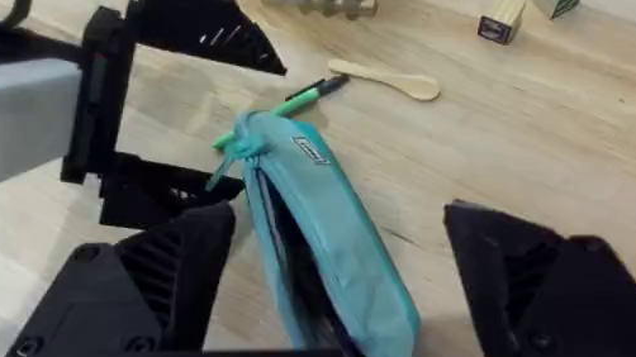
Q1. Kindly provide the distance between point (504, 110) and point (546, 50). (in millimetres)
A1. 74 millimetres.

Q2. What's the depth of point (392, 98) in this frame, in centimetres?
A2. 43.5 centimetres.

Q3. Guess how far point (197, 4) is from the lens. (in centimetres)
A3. 28.5 centimetres.

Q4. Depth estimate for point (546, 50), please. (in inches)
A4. 16.6 inches.

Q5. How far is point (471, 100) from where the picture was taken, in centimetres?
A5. 41.9 centimetres.

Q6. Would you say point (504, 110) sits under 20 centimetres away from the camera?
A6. No.

